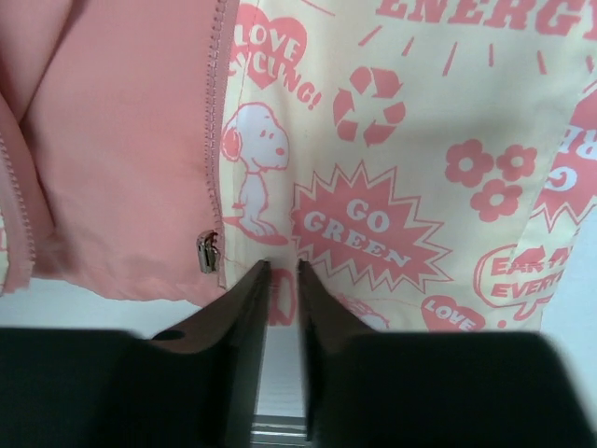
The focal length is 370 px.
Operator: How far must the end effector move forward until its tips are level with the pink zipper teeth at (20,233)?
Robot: Approximately 0.022 metres.
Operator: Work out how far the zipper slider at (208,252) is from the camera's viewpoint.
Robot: Maybe 0.175 metres.
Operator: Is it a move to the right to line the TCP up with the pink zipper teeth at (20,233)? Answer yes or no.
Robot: No.
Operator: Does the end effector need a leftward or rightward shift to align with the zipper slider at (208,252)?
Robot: Hmm, left.
